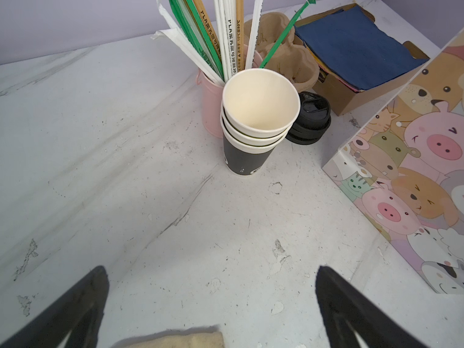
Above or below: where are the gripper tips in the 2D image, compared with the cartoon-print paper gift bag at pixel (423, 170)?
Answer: below
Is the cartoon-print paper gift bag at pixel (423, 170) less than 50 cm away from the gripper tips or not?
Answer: yes
